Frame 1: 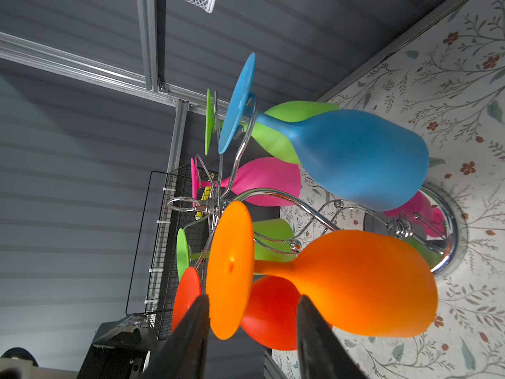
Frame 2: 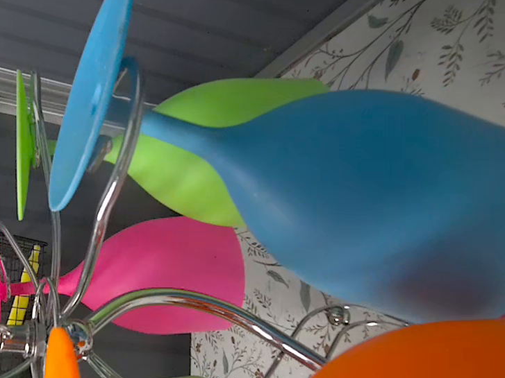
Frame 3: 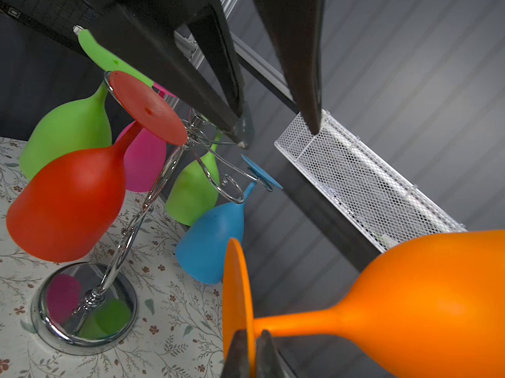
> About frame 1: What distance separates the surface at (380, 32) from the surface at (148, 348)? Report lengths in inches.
25.1
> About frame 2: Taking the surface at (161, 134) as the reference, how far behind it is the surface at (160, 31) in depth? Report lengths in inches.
17.2
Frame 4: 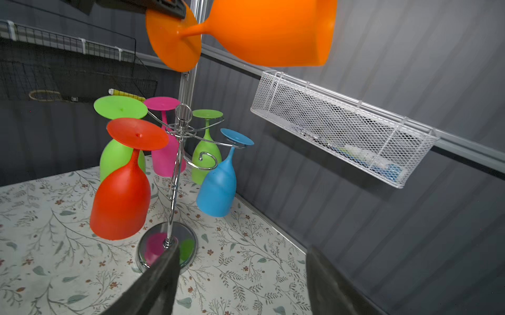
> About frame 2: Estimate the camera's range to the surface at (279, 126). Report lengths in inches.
7.1
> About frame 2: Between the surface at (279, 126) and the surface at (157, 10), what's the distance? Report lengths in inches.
17.7
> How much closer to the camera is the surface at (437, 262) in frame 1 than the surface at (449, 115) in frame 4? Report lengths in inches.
3.4
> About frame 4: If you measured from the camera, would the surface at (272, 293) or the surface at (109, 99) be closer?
surface at (109, 99)
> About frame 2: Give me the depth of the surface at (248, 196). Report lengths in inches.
7.0
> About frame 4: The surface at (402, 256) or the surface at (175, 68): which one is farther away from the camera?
surface at (402, 256)
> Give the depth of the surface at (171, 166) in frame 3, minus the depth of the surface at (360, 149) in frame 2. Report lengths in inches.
7.5
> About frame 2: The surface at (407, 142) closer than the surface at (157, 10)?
yes
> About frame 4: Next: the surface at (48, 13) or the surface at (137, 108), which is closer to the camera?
surface at (137, 108)
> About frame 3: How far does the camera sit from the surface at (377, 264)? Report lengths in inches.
5.2
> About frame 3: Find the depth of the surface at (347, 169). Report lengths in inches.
19.1
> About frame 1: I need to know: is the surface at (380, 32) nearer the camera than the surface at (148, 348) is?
no
